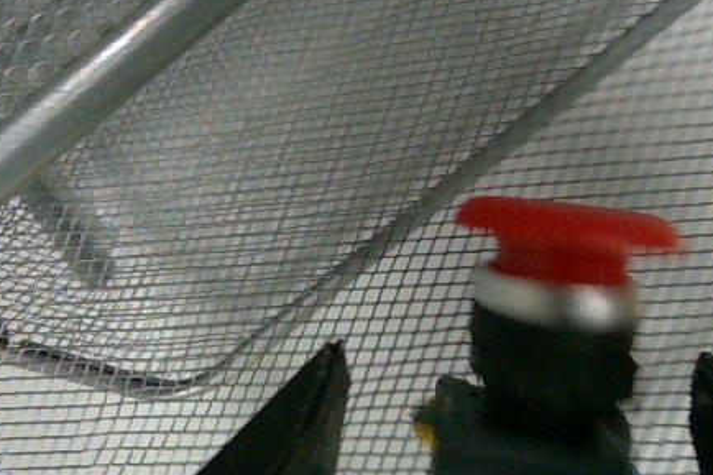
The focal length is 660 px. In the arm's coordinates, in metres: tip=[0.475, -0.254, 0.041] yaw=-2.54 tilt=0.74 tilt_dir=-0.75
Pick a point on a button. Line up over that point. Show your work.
Button: pixel (551, 350)
Going straight down, the gripper lands at: (507, 347)
Error right in the image ≈ 0.007 m
Error up in the image ≈ 0.000 m
Image right, in the arm's axes = (cos(yaw), sin(yaw)) = (cos(-2.54), sin(-2.54)) = (-0.824, -0.566)
Image up, in the arm's axes = (-sin(yaw), cos(yaw)) = (0.566, -0.824)
Move = error right × image right + error up × image up = 0.007 × (-0.824, -0.566) + 0.000 × (0.566, -0.824) = (-0.006, -0.004) m
Target = tip + move = (0.475, -0.254) + (-0.006, -0.004) = (0.469, -0.258) m
Distance to move = √((-0.006)² + (-0.004)²) = 0.007 m
Lined up to begin with (within 0.02 m)? 0.007 < 0.02, so yes
